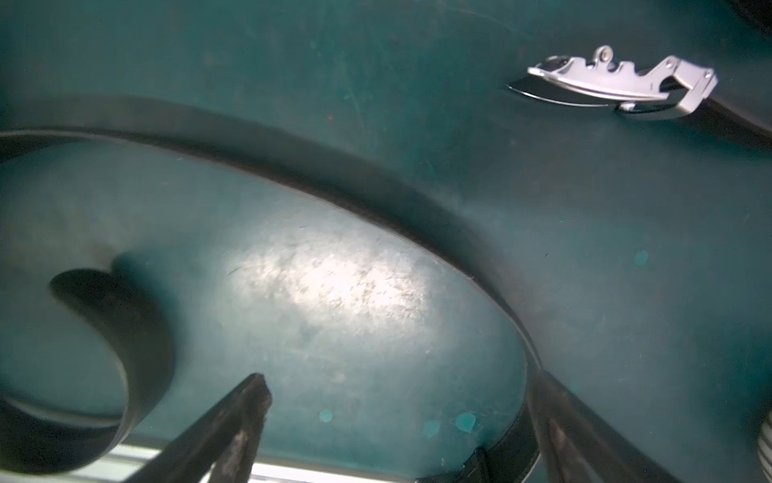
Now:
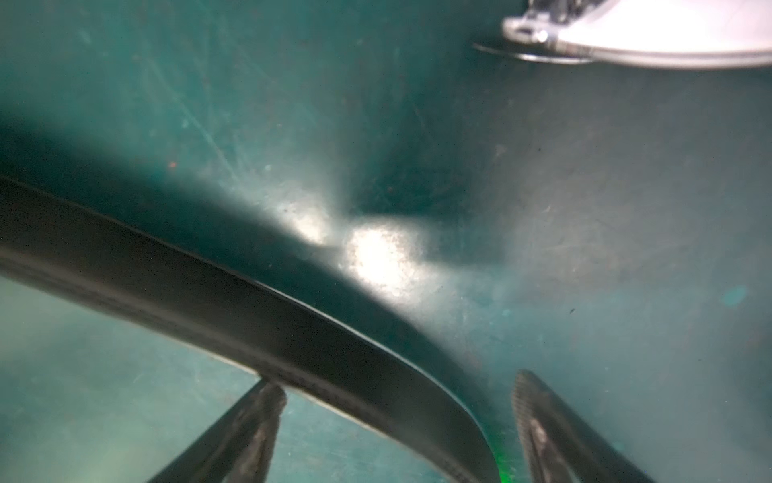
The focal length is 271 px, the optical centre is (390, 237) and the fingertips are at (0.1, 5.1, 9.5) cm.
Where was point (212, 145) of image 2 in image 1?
[357, 111]
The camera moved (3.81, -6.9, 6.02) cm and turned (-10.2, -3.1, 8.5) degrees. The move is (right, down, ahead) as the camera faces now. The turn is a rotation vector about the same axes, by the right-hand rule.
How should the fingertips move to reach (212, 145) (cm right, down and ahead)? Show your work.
Match in image 1: (357, 111)
Lens distortion: small
Without the rotation = (357, 111) rotated by (10.2, 3.1, -8.5) degrees = (345, 54)
Parallax in x = 345 - 212 = 133 px
Pixels from centre = 345 - 390 = -45 px
Depth = (focal length * move right - pixels from centre * move ahead) / parallax = (271 * 3.81 - (-45) * 6.02) / 133 = (1032.51 - (-270.9)) / 133 = 1303.41 / 133 = 9.8 cm
Right of the camera ≈ -6.5 cm
Down from the camera ≈ -3.1 cm
Offset = (right, down, depth) - fingertips = (-6.5, -3.1, 9.8) - (0.1, 5.1, 9.5) = (-6.6, -8.2, 0.3) cm
Between the fingers? no
